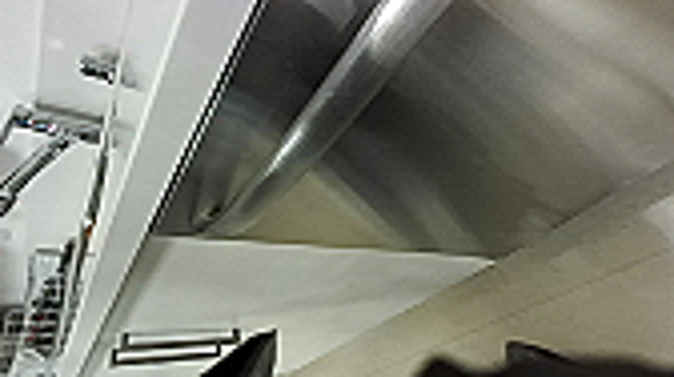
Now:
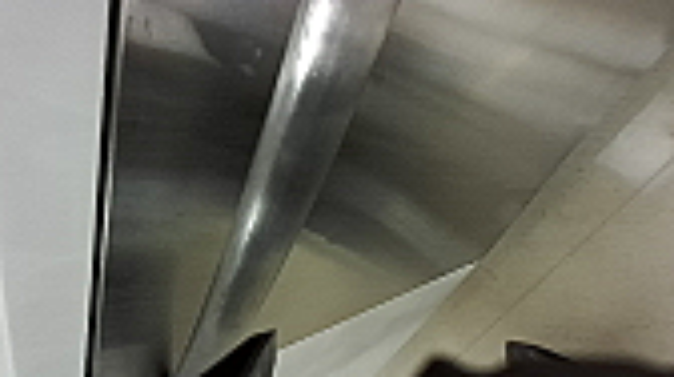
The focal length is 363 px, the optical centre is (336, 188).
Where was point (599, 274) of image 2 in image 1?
[611, 309]
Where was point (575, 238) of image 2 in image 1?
[600, 269]
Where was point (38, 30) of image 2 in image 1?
out of view
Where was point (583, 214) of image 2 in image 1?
[618, 249]
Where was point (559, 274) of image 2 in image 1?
[571, 297]
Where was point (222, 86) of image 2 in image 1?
out of view
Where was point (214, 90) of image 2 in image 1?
out of view
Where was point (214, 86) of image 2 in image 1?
out of view
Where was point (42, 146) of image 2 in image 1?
out of view
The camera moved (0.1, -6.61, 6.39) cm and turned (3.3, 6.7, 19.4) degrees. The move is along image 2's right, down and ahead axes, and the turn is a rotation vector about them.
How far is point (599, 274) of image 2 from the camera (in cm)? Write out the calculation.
Match in image 1: (611, 309)
Lens distortion: small
With the camera's turn undone = (611, 309) rotated by (-3.3, -6.7, -19.4) degrees = (578, 236)
Disparity in y = 236 − 274 = -38 px
Pixels from centre = 236 − 188 = 48 px
Depth = (focal length × move down − pixels from centre × move ahead) / disparity = (363 × (-6.61) − 48 × 6.39) / (-38) = (-2399.43 − 306.72) / (-38) = -2706.15 / (-38) = 71.2 cm
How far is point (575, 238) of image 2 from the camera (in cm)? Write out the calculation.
Match in image 1: (600, 269)
Lens distortion: small
With the camera's turn undone = (600, 269) rotated by (-3.3, -6.7, -19.4) degrees = (556, 204)
Disparity in y = 204 − 238 = -34 px
Pixels from centre = 204 − 188 = 16 px
Depth = (focal length × move down − pixels from centre × move ahead) / disparity = (363 × (-6.61) − 16 × 6.39) / (-34) = (-2399.43 − 102.24) / (-34) = -2501.67 / (-34) = 73.6 cm
